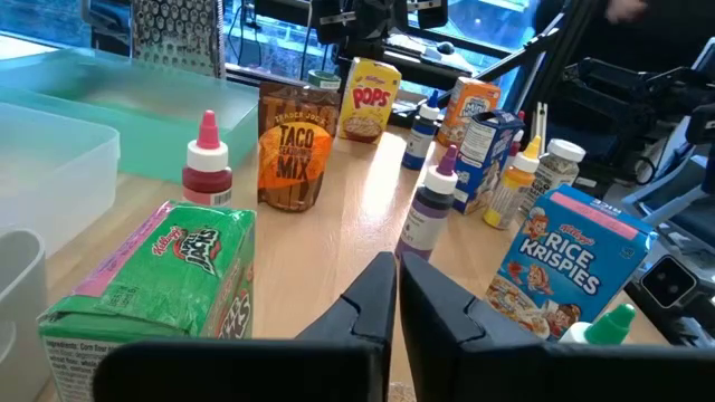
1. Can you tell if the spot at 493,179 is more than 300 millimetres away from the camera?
Yep
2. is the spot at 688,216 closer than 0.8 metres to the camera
Nope
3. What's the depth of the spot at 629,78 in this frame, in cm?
66.7
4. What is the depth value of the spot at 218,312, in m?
0.121
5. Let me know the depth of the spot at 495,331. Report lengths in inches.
2.4
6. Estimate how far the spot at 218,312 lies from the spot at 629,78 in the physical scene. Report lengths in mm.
820
